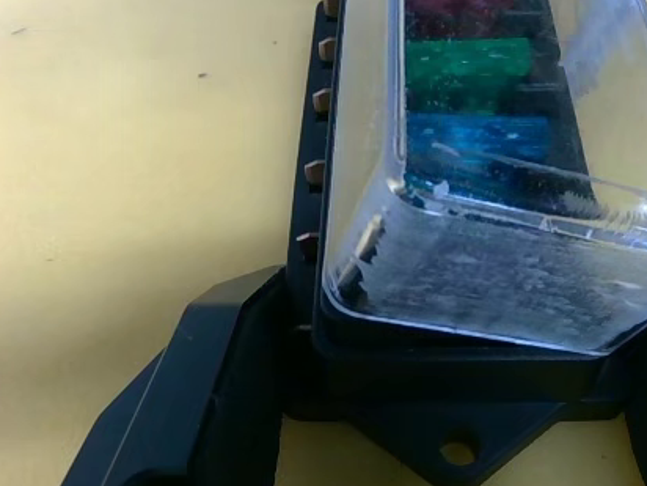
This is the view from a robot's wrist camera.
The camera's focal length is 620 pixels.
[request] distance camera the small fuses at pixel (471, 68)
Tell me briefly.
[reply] About 8.3 cm.
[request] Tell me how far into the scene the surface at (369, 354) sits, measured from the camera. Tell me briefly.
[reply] I'd say 7.7 cm.
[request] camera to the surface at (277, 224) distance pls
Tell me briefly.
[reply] Around 11.7 cm.
